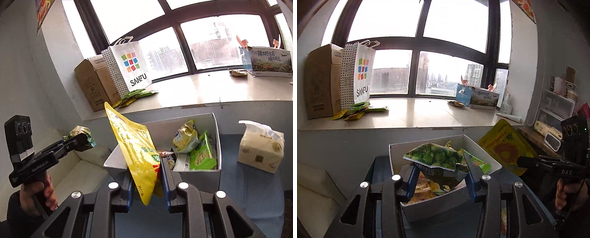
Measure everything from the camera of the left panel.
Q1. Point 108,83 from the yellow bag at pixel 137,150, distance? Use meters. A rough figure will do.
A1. Around 0.80 m.

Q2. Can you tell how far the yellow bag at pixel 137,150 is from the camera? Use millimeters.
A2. Depth: 104 mm.

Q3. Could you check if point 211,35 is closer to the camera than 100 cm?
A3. Yes

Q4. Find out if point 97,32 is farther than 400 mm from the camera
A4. Yes

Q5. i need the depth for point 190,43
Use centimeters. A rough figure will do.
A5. It's 74 cm away.

